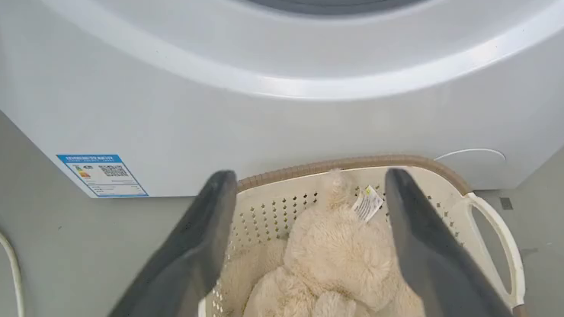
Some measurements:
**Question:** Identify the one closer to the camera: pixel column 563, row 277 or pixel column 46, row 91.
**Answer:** pixel column 46, row 91

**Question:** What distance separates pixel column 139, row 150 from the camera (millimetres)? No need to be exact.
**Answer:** 431

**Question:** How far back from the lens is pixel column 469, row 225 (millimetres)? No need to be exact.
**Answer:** 385

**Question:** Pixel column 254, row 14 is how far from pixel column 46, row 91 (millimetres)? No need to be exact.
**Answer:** 203

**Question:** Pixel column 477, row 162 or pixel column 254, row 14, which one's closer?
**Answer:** pixel column 254, row 14

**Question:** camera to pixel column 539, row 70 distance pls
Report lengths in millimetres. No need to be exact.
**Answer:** 311

